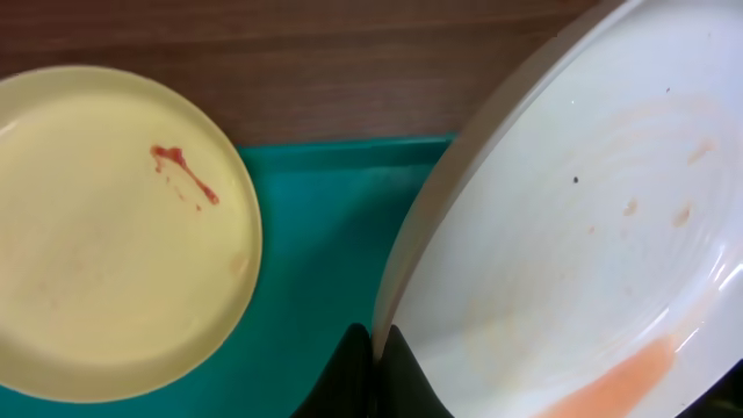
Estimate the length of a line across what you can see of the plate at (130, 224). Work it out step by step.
True size ≈ 18.6 cm
Opposite edges: (130, 73), (130, 396)
Apparent size = 396 - 73 = 323 px
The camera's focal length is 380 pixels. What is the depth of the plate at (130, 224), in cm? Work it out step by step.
Distance = focal length · true size / apparent size = 380 · 18.6 / 323 = 21.9 cm
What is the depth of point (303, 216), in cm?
24.8
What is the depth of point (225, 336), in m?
0.22
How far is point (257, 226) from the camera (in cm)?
22.6
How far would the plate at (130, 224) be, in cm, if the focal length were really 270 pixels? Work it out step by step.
Distance = focal length · true size / apparent size = 270 · 18.6 / 323 = 15.5 cm
